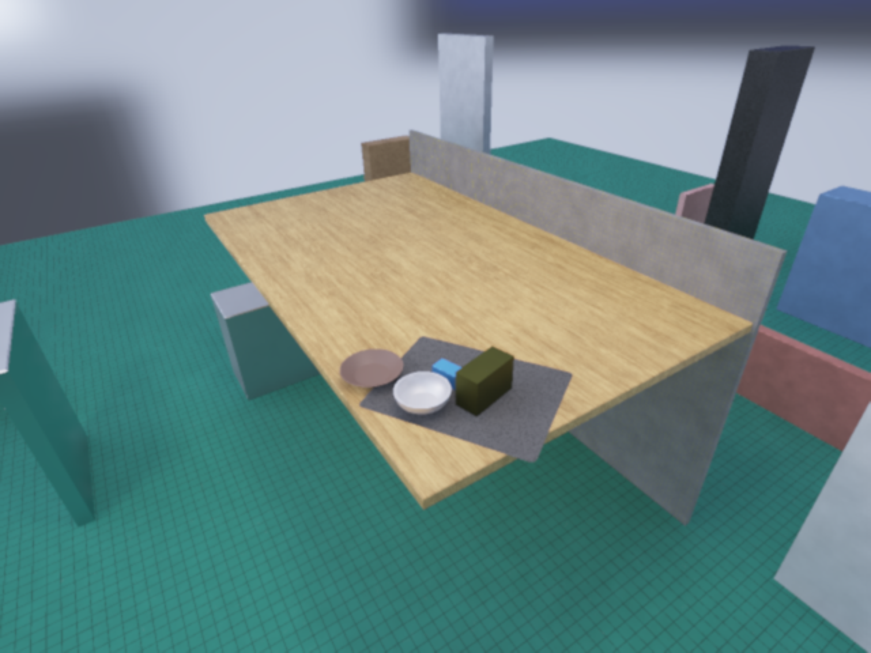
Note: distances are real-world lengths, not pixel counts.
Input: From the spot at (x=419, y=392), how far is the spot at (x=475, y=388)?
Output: About 158 millimeters
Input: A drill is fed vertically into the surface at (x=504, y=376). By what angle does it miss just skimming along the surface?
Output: About 0°
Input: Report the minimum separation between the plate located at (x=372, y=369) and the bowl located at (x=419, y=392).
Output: About 30 millimeters
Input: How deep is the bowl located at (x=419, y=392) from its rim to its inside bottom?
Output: About 36 millimeters
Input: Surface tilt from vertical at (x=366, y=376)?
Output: About 89°
